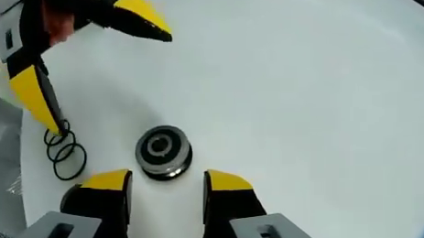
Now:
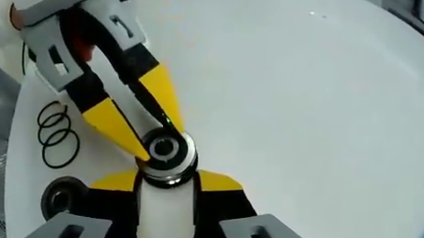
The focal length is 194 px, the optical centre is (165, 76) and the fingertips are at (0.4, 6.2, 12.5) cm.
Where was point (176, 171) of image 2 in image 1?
[172, 164]
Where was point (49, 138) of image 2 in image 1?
[58, 154]
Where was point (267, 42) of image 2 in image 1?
[248, 31]
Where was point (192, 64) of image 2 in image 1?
[178, 65]
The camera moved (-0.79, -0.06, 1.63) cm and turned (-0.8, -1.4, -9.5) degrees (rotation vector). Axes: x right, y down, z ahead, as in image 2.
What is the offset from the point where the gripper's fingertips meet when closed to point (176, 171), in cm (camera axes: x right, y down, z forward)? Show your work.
In image 1: (172, 164)
Lens distortion: too large to triangulate
Depth by eye: about 10.8 cm
Right of the camera: about 0.7 cm
Down from the camera: about 5.8 cm
Offset = (right, down, depth) - fingertips = (0.7, 5.8, 10.8) - (0.4, 6.2, 12.5) = (0.3, -0.4, -1.7) cm
Would closing now pinch that exact spot? yes
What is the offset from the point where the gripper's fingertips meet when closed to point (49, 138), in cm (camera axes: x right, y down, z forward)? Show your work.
In image 1: (58, 154)
Lens distortion: too large to triangulate
Depth by eye: about 16.4 cm
Right of the camera: about -11.7 cm
Down from the camera: about 6.3 cm
Offset = (right, down, depth) - fingertips = (-11.7, 6.3, 16.4) - (0.4, 6.2, 12.5) = (-12.1, 0.1, 3.9) cm
Would closing now pinch that exact spot? no
